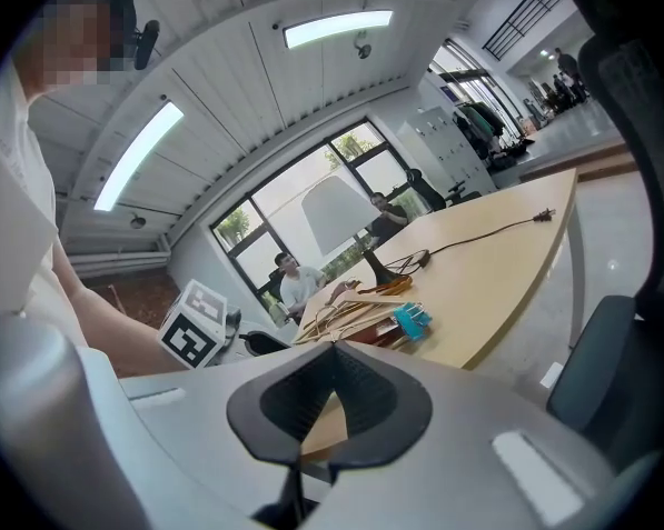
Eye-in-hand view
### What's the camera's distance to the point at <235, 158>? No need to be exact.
199 cm

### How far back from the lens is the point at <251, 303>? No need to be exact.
250 cm

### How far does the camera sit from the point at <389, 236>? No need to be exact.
199 cm

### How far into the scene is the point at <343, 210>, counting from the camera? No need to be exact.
40 cm

